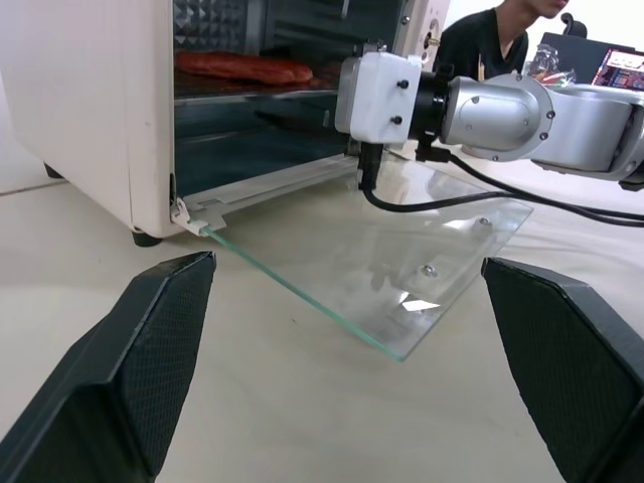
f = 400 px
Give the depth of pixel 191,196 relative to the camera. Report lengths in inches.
around 9.1in
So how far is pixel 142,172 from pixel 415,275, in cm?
around 19.4cm
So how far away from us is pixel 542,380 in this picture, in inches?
around 2.9in
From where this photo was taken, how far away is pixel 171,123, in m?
around 0.203m
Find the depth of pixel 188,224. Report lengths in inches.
around 8.9in
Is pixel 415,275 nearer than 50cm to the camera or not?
yes
